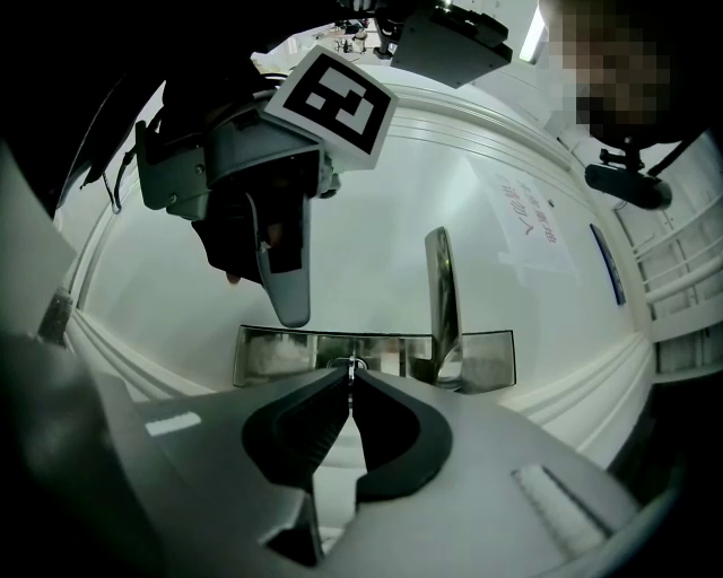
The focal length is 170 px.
the lock plate @ (284, 356) camera distance: 15.9 cm
the spot at (463, 140) distance from lens: 33.7 cm
camera depth of the spot at (468, 149): 32.0 cm
the spot at (440, 346) depth value: 11.8 cm
the spot at (453, 314) camera distance: 11.6 cm
the spot at (503, 289) depth estimate: 19.8 cm
